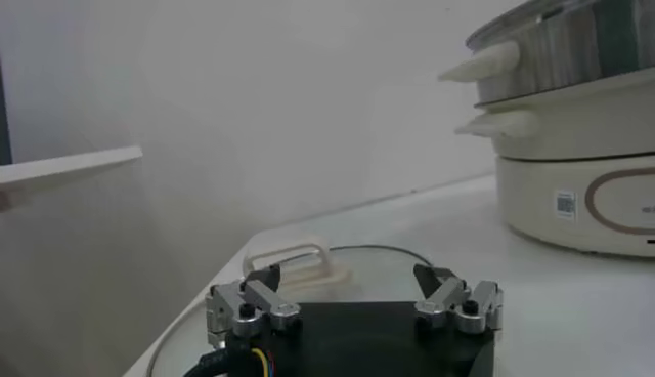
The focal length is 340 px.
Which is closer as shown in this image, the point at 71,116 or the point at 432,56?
the point at 432,56

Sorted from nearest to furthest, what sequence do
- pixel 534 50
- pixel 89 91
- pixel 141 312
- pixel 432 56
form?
pixel 534 50 → pixel 432 56 → pixel 89 91 → pixel 141 312

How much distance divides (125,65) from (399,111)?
558 mm

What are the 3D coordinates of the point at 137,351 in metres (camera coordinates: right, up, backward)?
(-0.480, -0.397, -0.828)

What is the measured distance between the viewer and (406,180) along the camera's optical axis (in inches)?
26.90

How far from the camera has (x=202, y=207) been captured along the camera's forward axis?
72.7cm

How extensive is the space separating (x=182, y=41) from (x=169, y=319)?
622 millimetres

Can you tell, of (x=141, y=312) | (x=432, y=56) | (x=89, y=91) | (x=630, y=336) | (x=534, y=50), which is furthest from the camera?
(x=141, y=312)

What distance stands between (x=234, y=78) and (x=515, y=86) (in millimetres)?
527

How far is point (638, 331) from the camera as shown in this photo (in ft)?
0.654

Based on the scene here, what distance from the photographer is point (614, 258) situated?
276mm

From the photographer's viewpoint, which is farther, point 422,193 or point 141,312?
point 141,312

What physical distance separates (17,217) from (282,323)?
36.49 inches

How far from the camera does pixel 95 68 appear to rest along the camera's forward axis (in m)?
0.678

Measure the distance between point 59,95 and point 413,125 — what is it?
734 millimetres

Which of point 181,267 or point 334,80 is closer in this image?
point 334,80

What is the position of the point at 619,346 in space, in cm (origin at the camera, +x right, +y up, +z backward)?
(16.7, -9.0, -19.3)

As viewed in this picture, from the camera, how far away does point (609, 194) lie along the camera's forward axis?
10.09 inches

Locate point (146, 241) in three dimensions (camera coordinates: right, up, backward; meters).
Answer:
(-0.416, -0.112, -0.755)

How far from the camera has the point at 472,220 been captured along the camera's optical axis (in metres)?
0.451

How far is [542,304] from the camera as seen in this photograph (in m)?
0.246

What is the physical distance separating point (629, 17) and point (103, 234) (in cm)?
91.9

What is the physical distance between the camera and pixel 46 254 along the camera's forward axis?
0.783 m
